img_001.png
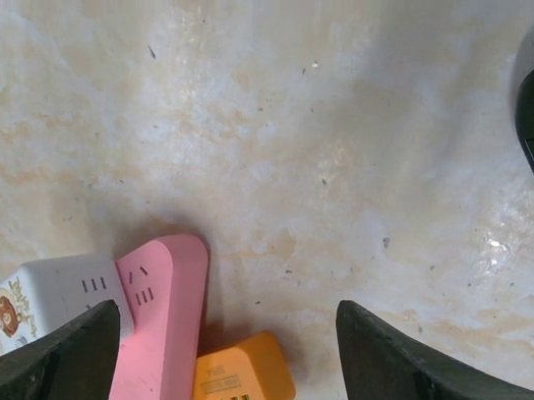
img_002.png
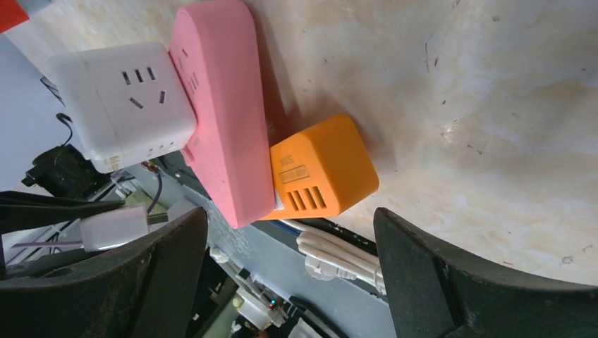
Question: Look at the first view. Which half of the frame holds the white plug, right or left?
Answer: left

